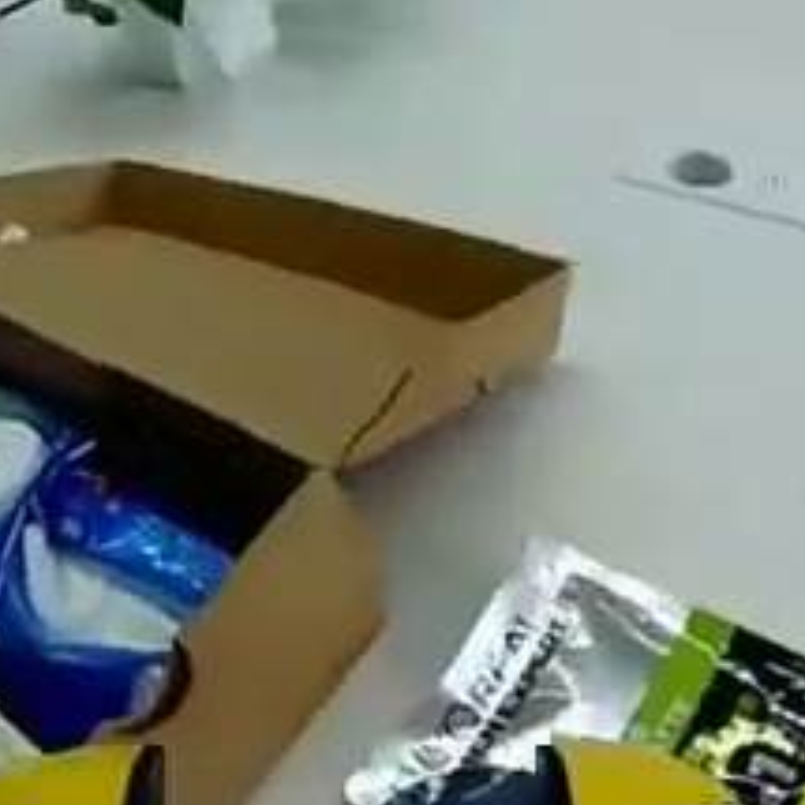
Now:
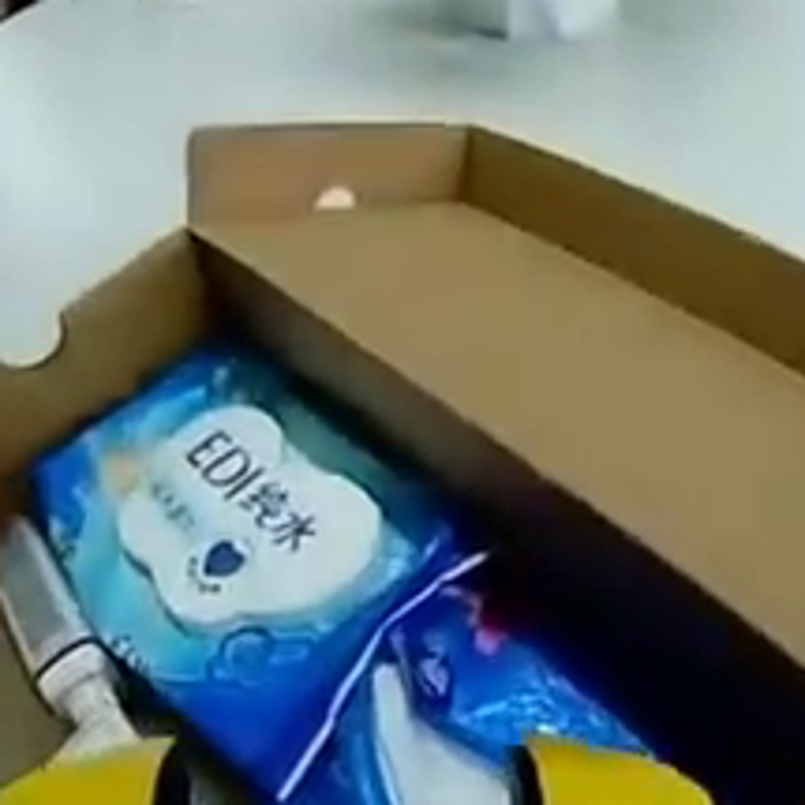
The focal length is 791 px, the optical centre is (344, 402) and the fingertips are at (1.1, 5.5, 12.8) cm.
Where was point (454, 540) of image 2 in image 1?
[78, 438]
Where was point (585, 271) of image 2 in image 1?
[194, 252]
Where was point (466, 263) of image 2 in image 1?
[103, 262]
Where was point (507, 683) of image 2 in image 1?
[125, 527]
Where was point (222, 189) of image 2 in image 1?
out of view
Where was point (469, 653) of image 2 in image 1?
[99, 512]
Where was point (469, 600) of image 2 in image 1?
[96, 478]
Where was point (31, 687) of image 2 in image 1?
out of view
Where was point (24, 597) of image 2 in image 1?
out of view
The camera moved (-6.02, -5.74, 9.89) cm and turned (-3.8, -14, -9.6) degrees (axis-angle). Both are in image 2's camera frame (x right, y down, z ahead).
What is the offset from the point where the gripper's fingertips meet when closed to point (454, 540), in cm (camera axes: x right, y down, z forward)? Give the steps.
In image 1: (78, 438)
Lens distortion: small
Corrected for the turn = (78, 438) rotated by (3.8, 14, 9.6) degrees = (282, 358)
Disparity in y = 358 − 540 = -182 px
Pixels from centre = 358 − 402 = -44 px
Depth = (focal length × move down − pixels from centre × move ahead) / disparity = (791 × (-5.74) − (-44) × 9.89) / (-182) = (-4540.34 − (-435.16)) / (-182) = -4105.18 / (-182) = 22.6 cm
Right of the camera = (x − centre x) × depth / focal length = (454 − 344) × 22.6 / 791 = 3.1 cm
Down from the camera = (y − centre y) × depth / focal length = (540 − 402) × 22.6 / 791 = 3.9 cm
From the fingertips = (right, down, depth) − fingertips = (3.1, 3.9, 22.6) − (1.1, 5.5, 12.8) = (2.0, -1.6, 9.8) cm
If I closed now, would that point be between the fingertips? no
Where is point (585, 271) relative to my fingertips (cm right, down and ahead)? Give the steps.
In image 1: (194, 252)
Lens distortion: too large to triangulate
Depth by eye ≈ 31.5 cm
Right of the camera ≈ 10.0 cm
Down from the camera ≈ -5.5 cm
From the fingertips = (right, down, depth) − fingertips = (10.0, -5.5, 31.5) − (1.1, 5.5, 12.8) = (8.9, -11.0, 18.7) cm
If I closed now, would that point be between the fingertips? no
